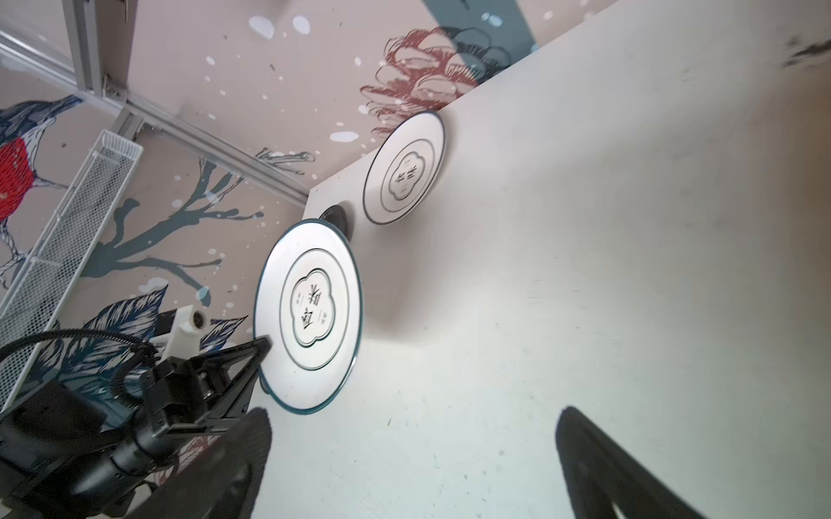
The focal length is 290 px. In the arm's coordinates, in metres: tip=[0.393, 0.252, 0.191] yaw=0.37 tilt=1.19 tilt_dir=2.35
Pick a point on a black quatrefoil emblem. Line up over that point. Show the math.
Black quatrefoil emblem: at (310, 315)
Where the gripper would land: (589, 431)
Offset right in the image ~ -0.206 m
Offset up in the image ~ 0.105 m
Image right, in the arm's axes = (cos(yaw), sin(yaw)) = (cos(0.37), sin(0.37)) = (0.932, 0.362)
Image up, in the arm's axes = (-sin(yaw), cos(yaw)) = (-0.362, 0.932)
Move = offset right * image right + offset up * image up = -0.206 * (0.932, 0.362) + 0.105 * (-0.362, 0.932) = (-0.230, 0.023) m
Target = tip + move = (0.393, 0.252) + (-0.230, 0.023) = (0.163, 0.275) m
Length of the move = sqrt((-0.230)**2 + 0.023**2) = 0.231 m
Lined up already (within 0.02 m)? 0.231 >= 0.02, so no
